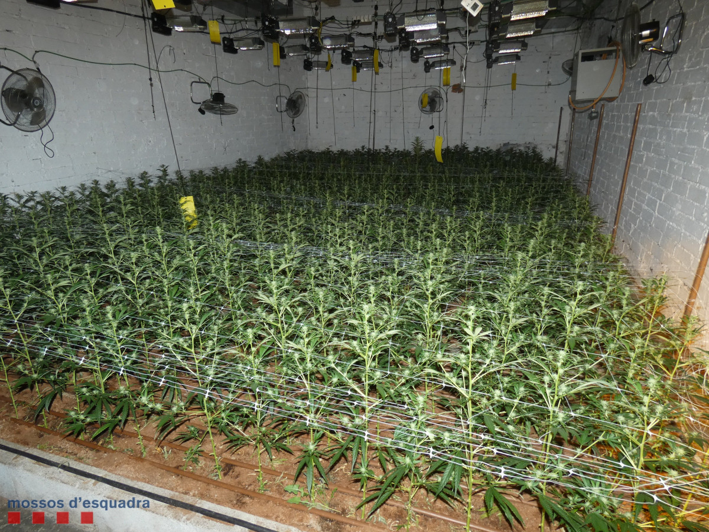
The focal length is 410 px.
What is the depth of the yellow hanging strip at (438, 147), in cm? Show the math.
Edges: (438, 135), (438, 162)
Real span ≈ 35.0 cm
Span in the image = 162 − 135 = 27 px
Distance from the camera = focal length × real span ÷ span in the image = 410 × 35.0 ÷ 27 = 531.5 cm
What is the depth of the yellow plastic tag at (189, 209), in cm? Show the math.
Edges: (185, 196), (192, 227)
Real span ≈ 34.5 cm
Span in the image = √((192 − 185)² + (227 − 196)²) = 32 px
Distance from the camera = focal length × real span ÷ span in the image = 410 × 34.5 ÷ 32 = 442.0 cm
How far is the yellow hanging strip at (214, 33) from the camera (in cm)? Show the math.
Edges: (212, 19), (216, 44)
Real span ≈ 38.0 cm
Span in the image = √((216 − 212)² + (44 − 19)²) = 25 px
Distance from the camera = focal length × real span ÷ span in the image = 410 × 38.0 ÷ 25 = 623.2 cm
